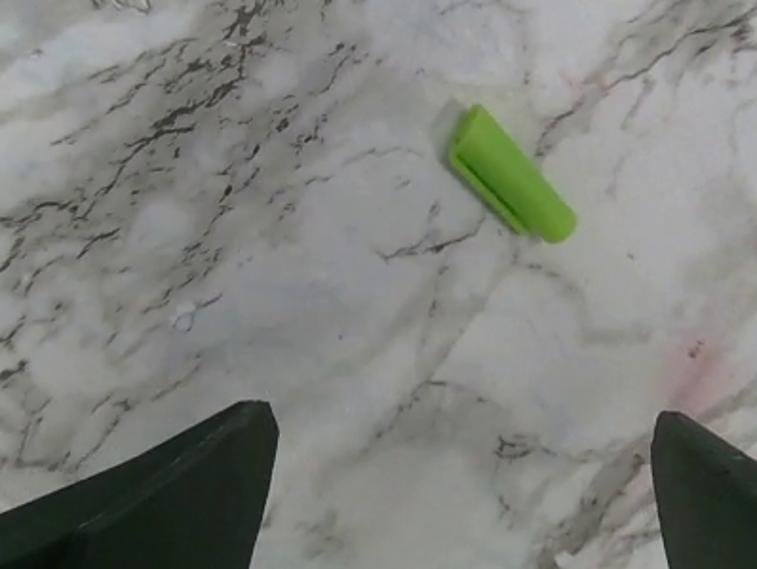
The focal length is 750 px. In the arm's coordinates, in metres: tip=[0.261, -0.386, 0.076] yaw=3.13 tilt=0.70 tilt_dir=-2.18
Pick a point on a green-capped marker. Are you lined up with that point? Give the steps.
Green-capped marker: at (484, 155)
Going straight down, the gripper lands at: (371, 349)
Error right in the picture ≈ 0.027 m
Error up in the picture ≈ 0.049 m
Picture right, in the arm's axes = (cos(yaw), sin(yaw)) = (cos(3.13), sin(3.13)) = (-1.000, 0.012)
Picture up, in the arm's axes = (-sin(yaw), cos(yaw)) = (-0.012, -1.000)
Move = error right * picture right + error up * picture up = 0.027 * (-1.000, 0.012) + 0.049 * (-0.012, -1.000) = (-0.028, -0.049) m
Goal = tip + move = (0.261, -0.386) + (-0.028, -0.049) = (0.233, -0.435) m
Distance to move = sqrt((-0.028)^2 + (-0.049)^2) = 0.056 m
Lined up (within 0.02 m)? 0.056 >= 0.02, so no
